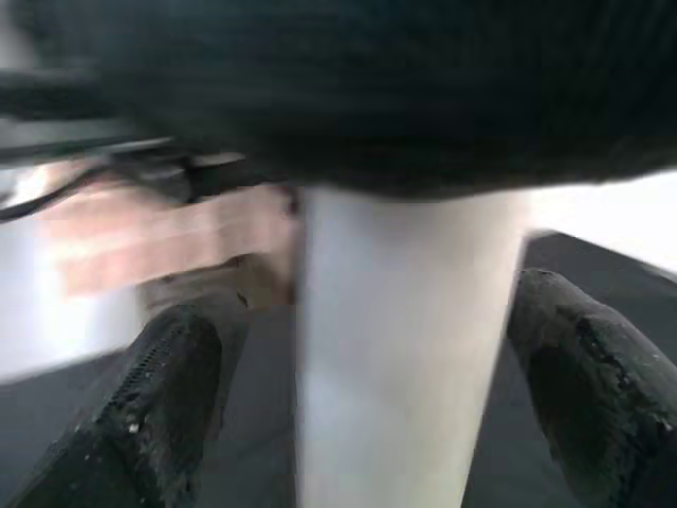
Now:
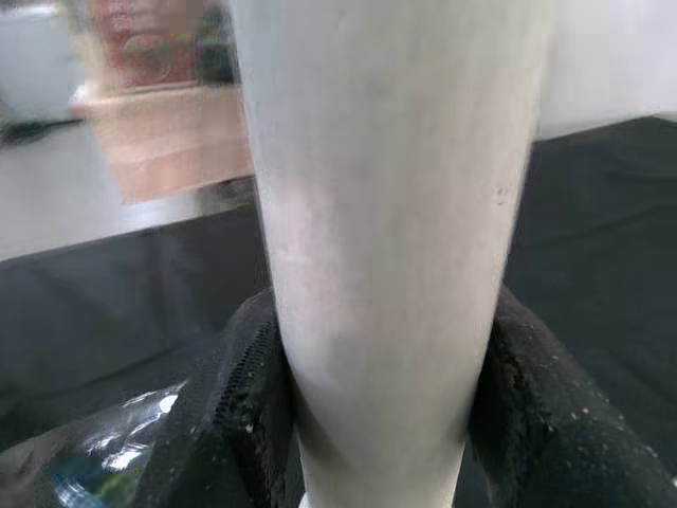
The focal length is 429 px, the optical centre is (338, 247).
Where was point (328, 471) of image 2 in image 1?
on the gripper
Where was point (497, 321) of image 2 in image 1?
on the gripper
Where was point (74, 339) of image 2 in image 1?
out of view
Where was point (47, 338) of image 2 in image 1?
out of view
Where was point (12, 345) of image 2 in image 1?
out of view
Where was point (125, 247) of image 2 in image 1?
[73, 375]
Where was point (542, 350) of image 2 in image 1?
on the gripper
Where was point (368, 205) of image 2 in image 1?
out of view
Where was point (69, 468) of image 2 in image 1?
out of view
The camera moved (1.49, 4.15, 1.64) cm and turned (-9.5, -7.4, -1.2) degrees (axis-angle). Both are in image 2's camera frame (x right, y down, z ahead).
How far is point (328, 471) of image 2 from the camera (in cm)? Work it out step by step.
Same point in image 1: it moves with the camera, so can't triangulate
Depth ~ 7.7 cm
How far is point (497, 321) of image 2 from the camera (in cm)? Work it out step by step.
Same point in image 1: it moves with the camera, so can't triangulate
Depth ~ 7.1 cm
